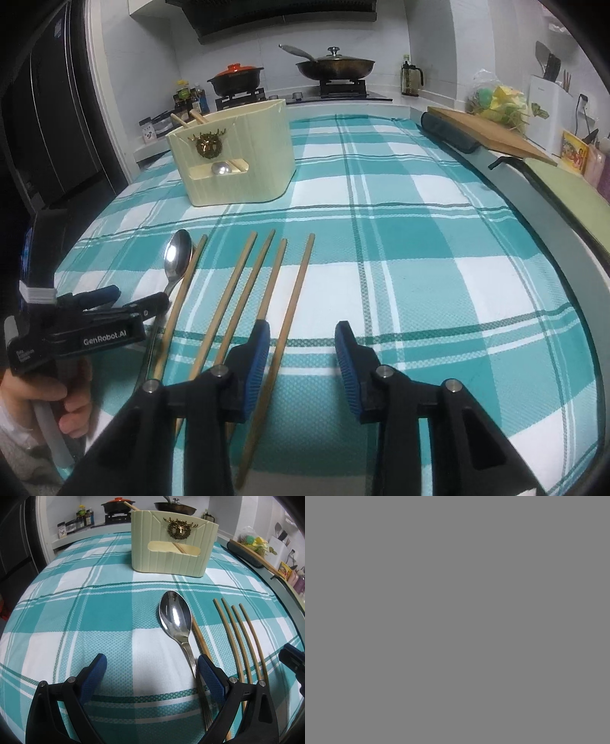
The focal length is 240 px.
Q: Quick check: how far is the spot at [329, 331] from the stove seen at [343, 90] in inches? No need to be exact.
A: roughly 37 inches
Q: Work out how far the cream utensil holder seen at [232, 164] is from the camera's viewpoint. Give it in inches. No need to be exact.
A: roughly 11 inches
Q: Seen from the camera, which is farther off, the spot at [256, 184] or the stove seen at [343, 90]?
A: the stove seen at [343, 90]
